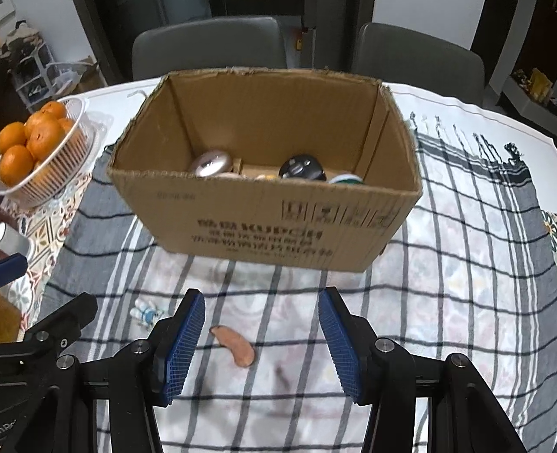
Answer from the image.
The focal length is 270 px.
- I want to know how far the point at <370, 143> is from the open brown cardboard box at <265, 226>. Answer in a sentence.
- The distance of the point at <370, 143> from the open brown cardboard box at <265, 226> is about 16.1 centimetres.
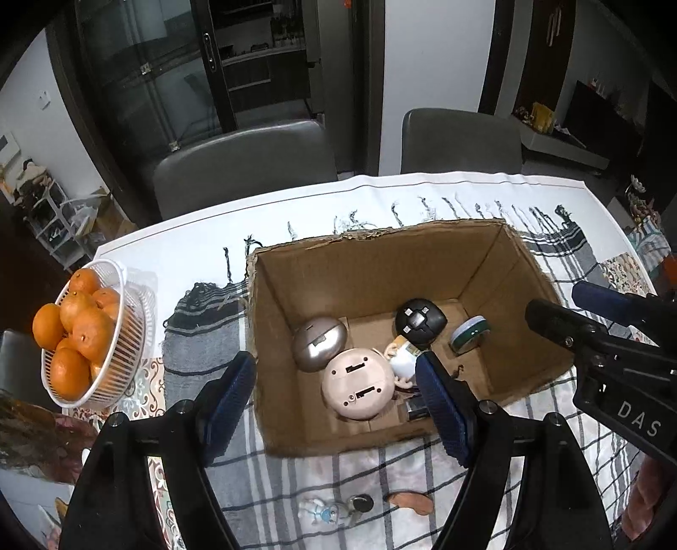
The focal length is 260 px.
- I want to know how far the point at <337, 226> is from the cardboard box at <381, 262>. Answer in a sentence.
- The distance of the point at <337, 226> from the cardboard box at <381, 262> is about 19.6 centimetres.
